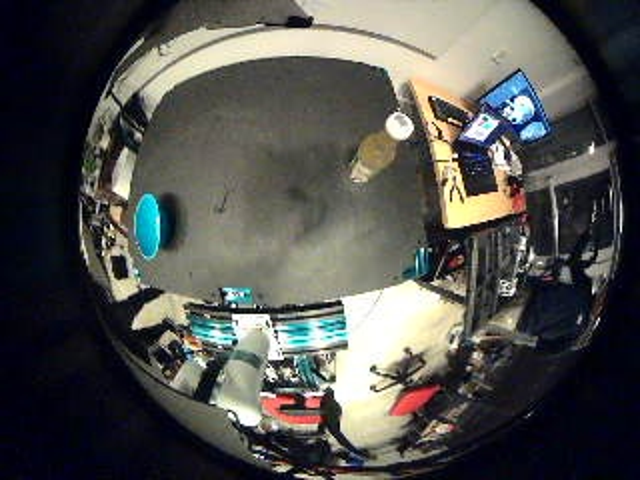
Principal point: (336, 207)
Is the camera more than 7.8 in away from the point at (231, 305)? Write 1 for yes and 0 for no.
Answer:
1
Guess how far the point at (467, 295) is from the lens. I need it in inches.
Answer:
about 15.1 in
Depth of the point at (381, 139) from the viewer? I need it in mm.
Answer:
about 248 mm
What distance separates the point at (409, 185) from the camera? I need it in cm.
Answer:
about 45.3 cm
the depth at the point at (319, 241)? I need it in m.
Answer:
about 0.371 m
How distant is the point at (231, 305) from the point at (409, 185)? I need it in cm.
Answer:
about 80.1 cm
